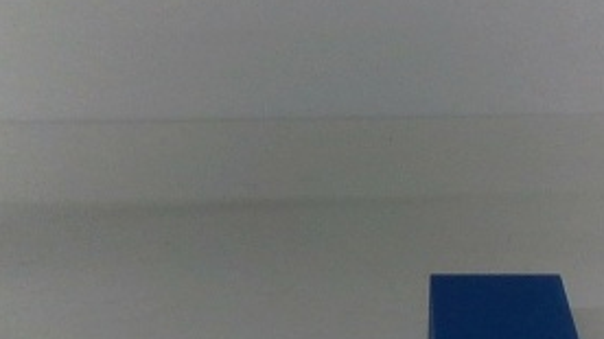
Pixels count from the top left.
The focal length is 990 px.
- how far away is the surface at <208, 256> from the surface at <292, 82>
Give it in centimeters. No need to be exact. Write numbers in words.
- eighteen centimetres
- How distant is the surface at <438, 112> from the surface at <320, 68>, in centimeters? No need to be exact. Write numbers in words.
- eight centimetres
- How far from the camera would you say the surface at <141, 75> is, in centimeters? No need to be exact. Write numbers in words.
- sixty-five centimetres
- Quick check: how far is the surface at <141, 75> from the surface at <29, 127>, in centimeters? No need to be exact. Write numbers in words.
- eight centimetres
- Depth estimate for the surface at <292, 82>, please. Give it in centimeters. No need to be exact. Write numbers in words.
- sixty-five centimetres
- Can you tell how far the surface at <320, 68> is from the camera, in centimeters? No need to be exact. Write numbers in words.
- sixty-four centimetres
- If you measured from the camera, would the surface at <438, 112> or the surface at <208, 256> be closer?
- the surface at <208, 256>
